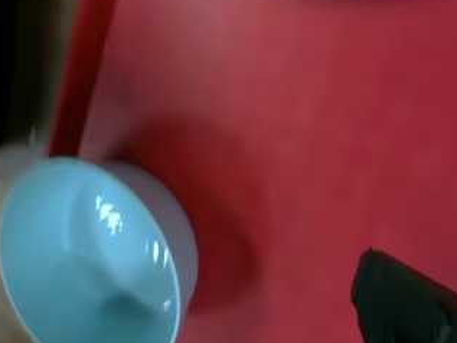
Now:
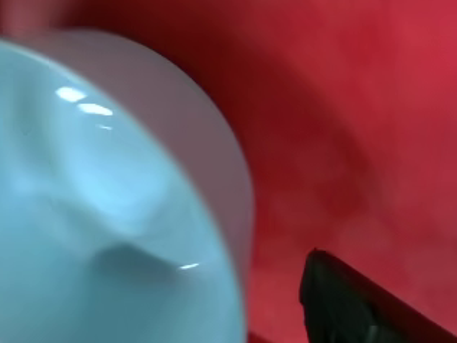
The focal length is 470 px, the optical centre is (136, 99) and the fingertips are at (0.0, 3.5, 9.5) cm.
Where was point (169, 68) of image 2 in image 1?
[166, 191]
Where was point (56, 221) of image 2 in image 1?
[84, 275]
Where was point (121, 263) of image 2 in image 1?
[119, 306]
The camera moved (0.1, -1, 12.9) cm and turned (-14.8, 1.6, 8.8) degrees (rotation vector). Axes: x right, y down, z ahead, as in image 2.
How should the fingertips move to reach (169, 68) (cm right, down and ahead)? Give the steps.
In image 1: (166, 191)
Lens distortion: small, but there's too little parallax to triangulate reliably
Estimated depth ≈ 12.6 cm
Right of the camera = (x − centre x) × depth / focal length = (169 − 136) × 12.6 / 470 = 0.9 cm
Down from the camera = (y − centre y) × depth / focal length = (68 − 99) × 12.6 / 470 = -0.8 cm
From the fingertips = (right, down, depth) − fingertips = (0.9, -0.8, 12.6) − (0.0, 3.5, 9.5) = (0.9, -4.3, 3.1) cm
Between the fingers? no
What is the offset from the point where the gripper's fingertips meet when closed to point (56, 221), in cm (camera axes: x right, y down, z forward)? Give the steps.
In image 1: (84, 275)
Lens distortion: small
Corrected for the turn = (84, 275) rotated by (14.8, -1.6, -8.8) degrees = (91, 153)
Parallax in y = 153 − 221 = -68 px
Pixels from centre = 153 − 99 = 54 px
Depth = (focal length × move down − pixels from centre × move ahead) / parallax = (470 × (-1) − 54 × 12.9) / (-68) = (-470 − 696.6) / (-68) = -1166.6 / (-68) = 17.2 cm
Right of the camera = (x − centre x) × depth / focal length = (56 − 136) × 17.2 / 470 = -2.9 cm
Down from the camera = (y − centre y) × depth / focal length = (221 − 99) × 17.2 / 470 = 4.5 cm
From the fingertips = (right, down, depth) − fingertips = (-2.9, 4.5, 17.2) − (0.0, 3.5, 9.5) = (-2.9, 1.0, 7.7) cm
Between the fingers? no
